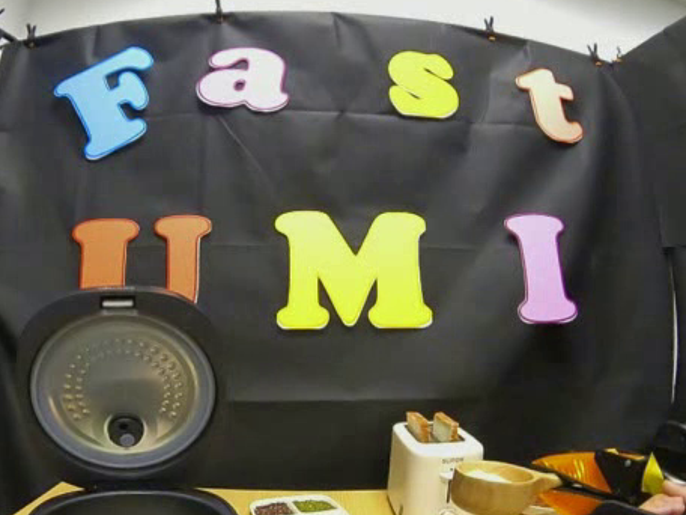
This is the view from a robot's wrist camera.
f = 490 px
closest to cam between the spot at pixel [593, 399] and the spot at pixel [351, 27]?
the spot at pixel [593, 399]
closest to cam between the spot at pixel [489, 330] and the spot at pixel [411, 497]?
the spot at pixel [411, 497]
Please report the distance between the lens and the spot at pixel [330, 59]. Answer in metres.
1.110 meters
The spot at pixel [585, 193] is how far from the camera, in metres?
1.059 meters
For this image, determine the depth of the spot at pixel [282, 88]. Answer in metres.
1.077 meters
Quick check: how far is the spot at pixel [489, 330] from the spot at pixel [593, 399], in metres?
0.302 meters
